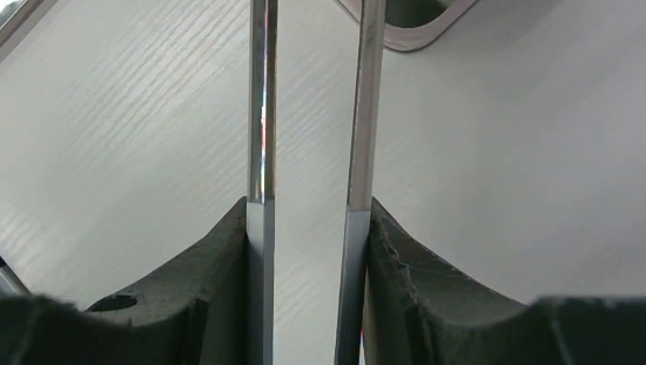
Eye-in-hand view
Compare the spot at (88, 171) with the spot at (556, 76): which one is closer to the camera?
(a) the spot at (556, 76) (b) the spot at (88, 171)
=> a
Give the depth of the spot at (461, 87) relative to the camera.
(a) 24 centimeters (b) 11 centimeters
=> a
How long would a straight line from the spot at (88, 171) to the spot at (557, 115) be?
(a) 45 centimeters (b) 7 centimeters (c) 13 centimeters (d) 24 centimeters
=> d
depth of the spot at (392, 52)
(a) 36 centimeters (b) 24 centimeters
=> b
